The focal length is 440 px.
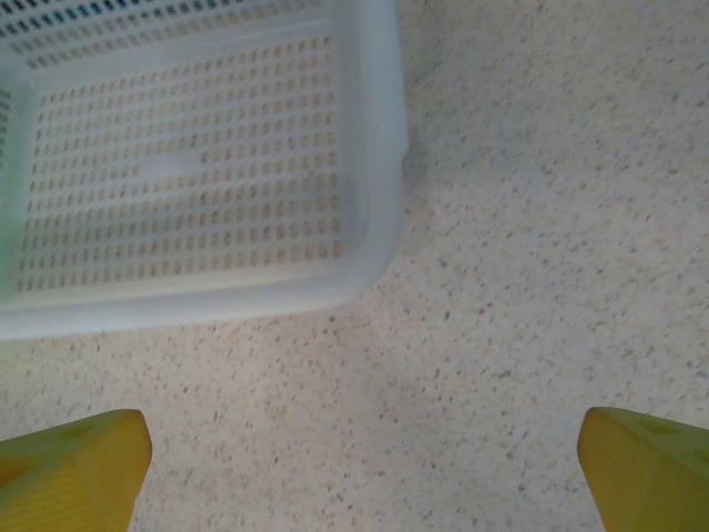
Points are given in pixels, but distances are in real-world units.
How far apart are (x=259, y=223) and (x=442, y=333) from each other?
142 mm

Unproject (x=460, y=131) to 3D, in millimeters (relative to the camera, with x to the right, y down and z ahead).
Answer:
(69, -92, 285)

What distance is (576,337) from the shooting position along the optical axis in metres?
0.246

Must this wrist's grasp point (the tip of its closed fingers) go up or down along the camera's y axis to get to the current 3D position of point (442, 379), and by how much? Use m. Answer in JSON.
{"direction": "down", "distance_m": 0.030}

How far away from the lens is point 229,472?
26.9 centimetres

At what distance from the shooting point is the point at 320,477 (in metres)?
0.258

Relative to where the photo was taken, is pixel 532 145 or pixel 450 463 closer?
pixel 450 463

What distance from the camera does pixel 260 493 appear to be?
26.2 cm

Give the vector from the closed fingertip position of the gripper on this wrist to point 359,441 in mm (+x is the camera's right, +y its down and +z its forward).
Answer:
(1, 67, 164)

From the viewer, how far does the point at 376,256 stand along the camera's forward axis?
17.3 cm

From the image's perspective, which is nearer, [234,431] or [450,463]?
[450,463]

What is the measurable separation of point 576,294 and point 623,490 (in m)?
0.190

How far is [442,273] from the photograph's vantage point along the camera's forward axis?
0.880 feet

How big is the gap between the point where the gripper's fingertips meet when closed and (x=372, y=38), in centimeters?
17.1

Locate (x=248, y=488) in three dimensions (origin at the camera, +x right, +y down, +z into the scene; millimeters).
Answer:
(-66, 134, 265)

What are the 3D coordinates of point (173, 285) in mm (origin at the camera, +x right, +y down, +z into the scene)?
(-127, 10, 301)

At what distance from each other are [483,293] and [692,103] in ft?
0.558

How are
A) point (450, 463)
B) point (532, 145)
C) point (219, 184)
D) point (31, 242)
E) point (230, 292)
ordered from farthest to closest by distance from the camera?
point (31, 242), point (219, 184), point (532, 145), point (450, 463), point (230, 292)

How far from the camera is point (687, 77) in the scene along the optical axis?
26.3 cm

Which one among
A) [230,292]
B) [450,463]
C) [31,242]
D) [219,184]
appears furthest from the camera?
[31,242]

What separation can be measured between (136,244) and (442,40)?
26.1 centimetres

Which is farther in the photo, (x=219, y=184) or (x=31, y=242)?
(x=31, y=242)

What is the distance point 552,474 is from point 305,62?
31.1 centimetres

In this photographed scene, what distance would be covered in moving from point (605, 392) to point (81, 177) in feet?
1.284

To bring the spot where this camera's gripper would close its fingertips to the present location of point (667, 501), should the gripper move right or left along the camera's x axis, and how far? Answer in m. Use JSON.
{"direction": "right", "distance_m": 0.048}

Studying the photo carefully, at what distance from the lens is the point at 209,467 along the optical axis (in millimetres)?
272

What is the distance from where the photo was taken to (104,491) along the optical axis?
80 mm
